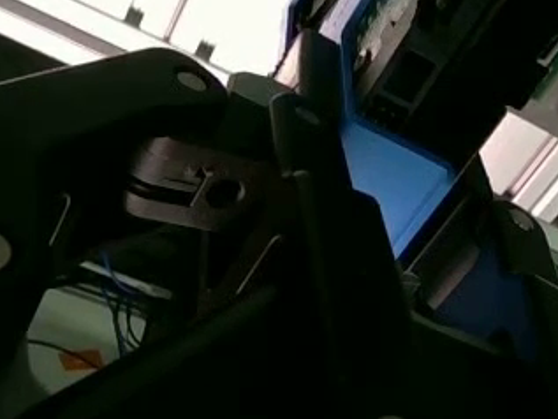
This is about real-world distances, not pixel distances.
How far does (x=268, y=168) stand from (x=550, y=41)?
0.056 m

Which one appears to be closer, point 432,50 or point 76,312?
point 432,50

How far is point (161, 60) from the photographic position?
0.112 metres

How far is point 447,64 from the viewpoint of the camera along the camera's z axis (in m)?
0.126

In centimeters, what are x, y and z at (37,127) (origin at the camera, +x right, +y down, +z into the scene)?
(-3.0, -1.0, 8.9)

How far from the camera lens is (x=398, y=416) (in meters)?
0.070

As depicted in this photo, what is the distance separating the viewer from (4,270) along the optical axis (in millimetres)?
71

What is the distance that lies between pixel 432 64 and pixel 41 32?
0.293 meters

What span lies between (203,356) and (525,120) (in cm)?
34.0

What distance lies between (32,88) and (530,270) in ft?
0.259

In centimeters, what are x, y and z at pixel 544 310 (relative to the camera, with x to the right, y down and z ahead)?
(3.6, 1.4, 9.4)

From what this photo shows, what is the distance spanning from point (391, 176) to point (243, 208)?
1.37 inches

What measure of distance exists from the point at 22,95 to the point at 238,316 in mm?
42

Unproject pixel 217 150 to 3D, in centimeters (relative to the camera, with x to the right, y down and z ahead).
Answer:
(-1.0, -0.9, 11.1)

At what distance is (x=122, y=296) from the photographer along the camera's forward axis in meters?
1.304

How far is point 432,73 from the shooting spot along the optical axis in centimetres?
12.7

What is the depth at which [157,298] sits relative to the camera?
1246 millimetres

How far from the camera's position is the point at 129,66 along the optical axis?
108 millimetres

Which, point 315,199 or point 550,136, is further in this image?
point 550,136

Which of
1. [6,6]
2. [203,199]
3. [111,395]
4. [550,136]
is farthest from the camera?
[550,136]

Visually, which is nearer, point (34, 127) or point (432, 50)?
point (34, 127)

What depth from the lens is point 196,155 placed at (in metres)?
0.108

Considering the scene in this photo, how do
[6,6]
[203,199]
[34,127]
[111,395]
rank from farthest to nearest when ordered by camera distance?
[6,6] > [203,199] > [34,127] > [111,395]
